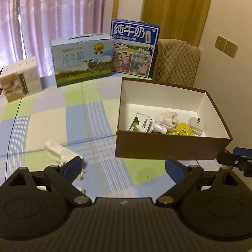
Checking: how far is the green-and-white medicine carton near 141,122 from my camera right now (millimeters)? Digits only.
468
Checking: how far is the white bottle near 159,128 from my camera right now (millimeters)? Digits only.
468
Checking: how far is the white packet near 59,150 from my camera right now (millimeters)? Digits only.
357
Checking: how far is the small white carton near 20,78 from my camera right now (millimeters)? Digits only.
456
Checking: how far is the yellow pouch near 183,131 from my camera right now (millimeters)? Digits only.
475
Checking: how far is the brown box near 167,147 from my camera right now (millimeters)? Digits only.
364
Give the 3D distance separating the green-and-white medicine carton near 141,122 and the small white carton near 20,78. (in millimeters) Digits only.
518
